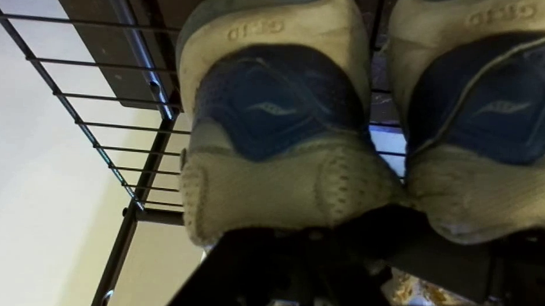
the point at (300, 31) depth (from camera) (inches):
5.9
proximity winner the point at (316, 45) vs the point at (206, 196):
point at (206, 196)
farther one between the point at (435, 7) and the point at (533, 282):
point at (435, 7)
